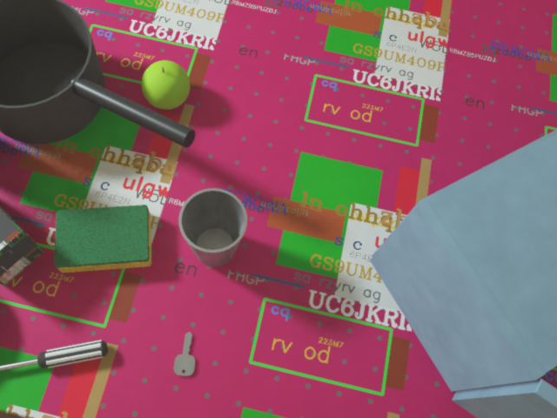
Not the pixel distance, the real one: how far is the sponge at <103, 239> from the pot at <36, 69>?
A) 8.2 cm
B) 53.2 cm
C) 28.6 cm
D) 15.3 cm
-> C) 28.6 cm
Give me the range from the camera to the pot at <36, 69>.
A) 75.6 cm
B) 123.1 cm
C) 46.5 cm
D) 200.4 cm
-> A) 75.6 cm
Tell me how far into the scene the sponge at <103, 239> sits, measured from the camera.
A) 111.7 cm
B) 191.6 cm
C) 65.1 cm
D) 37.9 cm
-> C) 65.1 cm
Looking at this photo, is the spot at <36, 30> farther from the camera than the spot at <489, 400>?
A) No
B) Yes
-> B) Yes
From this vantage point, how far off is the spot at <167, 414>?
A) 6.7 cm
B) 61.4 cm
C) 14.0 cm
D) 29.3 cm
-> B) 61.4 cm
